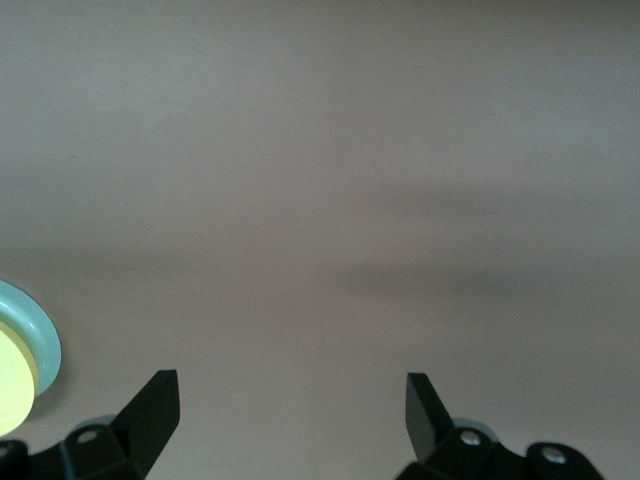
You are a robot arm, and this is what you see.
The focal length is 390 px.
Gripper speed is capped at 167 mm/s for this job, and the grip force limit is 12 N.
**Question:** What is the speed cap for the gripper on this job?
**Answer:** The gripper speed is capped at 167 mm/s.

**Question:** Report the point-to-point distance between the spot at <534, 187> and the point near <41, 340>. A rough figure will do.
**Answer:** 600 mm.

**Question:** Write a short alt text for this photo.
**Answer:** Two black gripper fingers above a plain grey surface, with a round blue and yellow item at the left edge.

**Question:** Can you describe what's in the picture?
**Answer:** A mostly empty, smooth grey surface is seen from a gripper's camera, with two black fingers at the bottom and a rounded light blue and pale yellow item partly in view on the left.

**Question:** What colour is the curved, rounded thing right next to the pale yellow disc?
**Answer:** Blue

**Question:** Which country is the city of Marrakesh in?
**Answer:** Marrakesh is in Morocco.

